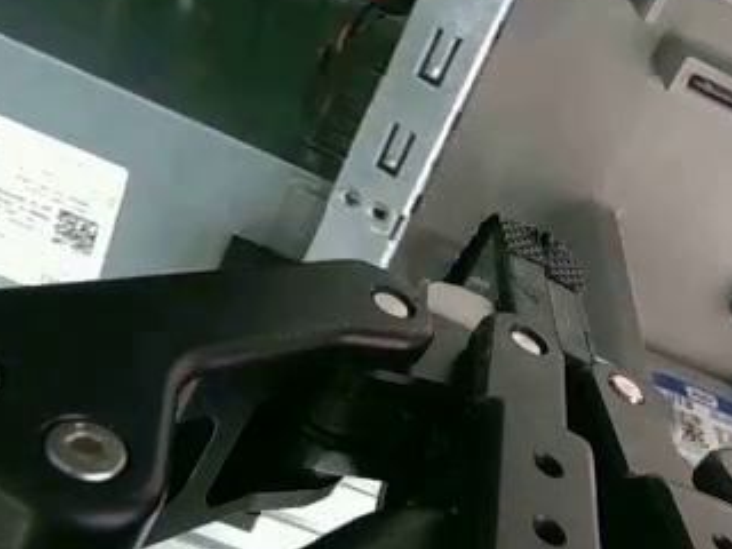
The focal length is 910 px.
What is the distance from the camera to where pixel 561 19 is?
33.7 centimetres

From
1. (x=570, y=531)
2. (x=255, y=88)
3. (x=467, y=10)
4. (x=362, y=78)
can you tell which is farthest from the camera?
(x=362, y=78)

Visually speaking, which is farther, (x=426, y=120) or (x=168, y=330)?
(x=426, y=120)

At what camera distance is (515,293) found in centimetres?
13.6

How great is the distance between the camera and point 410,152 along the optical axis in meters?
0.193

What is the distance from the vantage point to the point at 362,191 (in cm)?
20.0

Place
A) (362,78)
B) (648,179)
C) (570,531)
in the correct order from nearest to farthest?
1. (570,531)
2. (362,78)
3. (648,179)

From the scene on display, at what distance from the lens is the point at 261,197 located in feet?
0.718

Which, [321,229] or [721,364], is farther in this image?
[721,364]

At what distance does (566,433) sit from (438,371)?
0.062 feet

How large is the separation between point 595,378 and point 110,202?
14.2 centimetres

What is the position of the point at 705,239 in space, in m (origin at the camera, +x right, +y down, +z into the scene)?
(0.142, -0.015, 0.369)

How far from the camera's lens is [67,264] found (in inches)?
9.24

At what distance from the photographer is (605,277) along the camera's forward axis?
31.9 centimetres

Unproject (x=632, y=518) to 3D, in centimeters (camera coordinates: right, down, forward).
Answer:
(3.0, 2.7, 9.8)

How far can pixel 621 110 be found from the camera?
0.350 metres

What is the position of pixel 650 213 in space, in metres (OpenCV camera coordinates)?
(0.118, -0.025, 0.368)

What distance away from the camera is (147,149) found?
217mm

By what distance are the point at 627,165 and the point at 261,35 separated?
0.163 m

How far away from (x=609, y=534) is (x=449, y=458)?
0.82 inches

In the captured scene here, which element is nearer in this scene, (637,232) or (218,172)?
(218,172)

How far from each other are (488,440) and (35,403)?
0.139ft
